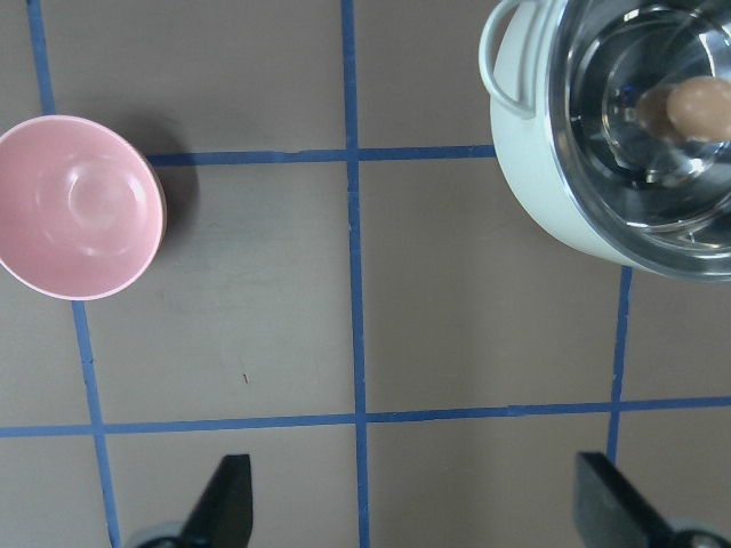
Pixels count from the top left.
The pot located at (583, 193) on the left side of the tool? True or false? False.
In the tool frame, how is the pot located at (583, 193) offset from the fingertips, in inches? 4.7 inches to the right, 3.6 inches up and 6.8 inches forward.
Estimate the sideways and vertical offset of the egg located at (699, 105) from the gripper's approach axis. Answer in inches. 8.3 inches to the right and 5.9 inches up.
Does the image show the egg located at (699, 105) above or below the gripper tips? Above.
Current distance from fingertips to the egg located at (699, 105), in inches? 13.1 inches.
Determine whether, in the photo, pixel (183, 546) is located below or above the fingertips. Below.
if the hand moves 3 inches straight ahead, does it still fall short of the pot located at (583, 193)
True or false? True.
